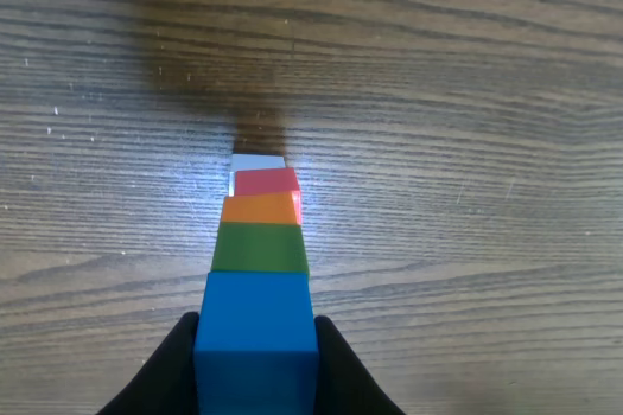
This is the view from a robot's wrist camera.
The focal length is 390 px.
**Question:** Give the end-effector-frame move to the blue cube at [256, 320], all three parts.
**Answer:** right: 0.0 inches; up: 0.6 inches; back: 0.4 inches

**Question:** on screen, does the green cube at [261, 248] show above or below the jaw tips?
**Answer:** above

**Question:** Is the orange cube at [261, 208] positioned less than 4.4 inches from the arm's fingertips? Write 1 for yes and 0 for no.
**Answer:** 1

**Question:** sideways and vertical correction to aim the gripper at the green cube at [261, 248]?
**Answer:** right: 0.1 inches; up: 0.6 inches

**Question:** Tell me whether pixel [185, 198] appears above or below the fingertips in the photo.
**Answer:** above

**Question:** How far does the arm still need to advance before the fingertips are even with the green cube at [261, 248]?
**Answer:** 0.7 inches

